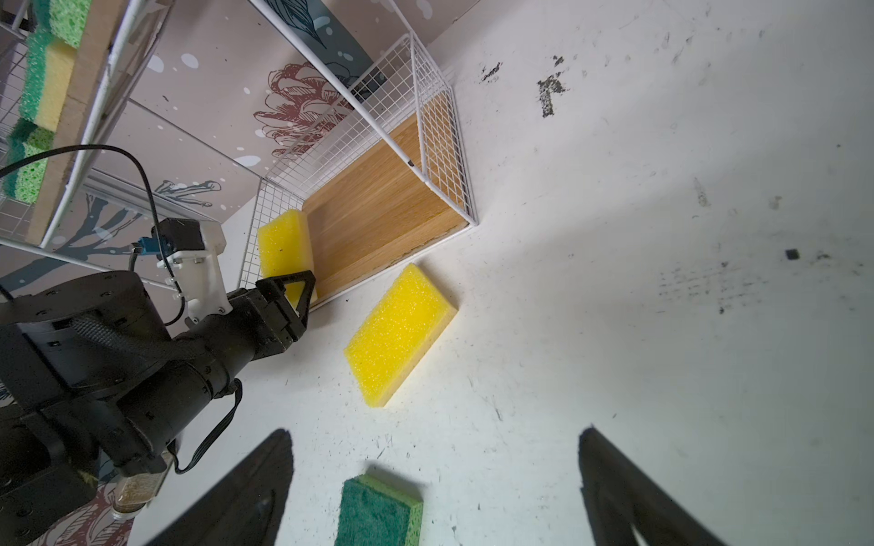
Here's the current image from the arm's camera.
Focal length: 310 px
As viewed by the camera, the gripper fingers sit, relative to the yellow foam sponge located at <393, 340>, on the right.
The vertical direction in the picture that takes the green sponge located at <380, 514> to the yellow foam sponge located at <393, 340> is up.
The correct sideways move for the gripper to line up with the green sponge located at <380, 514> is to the left.
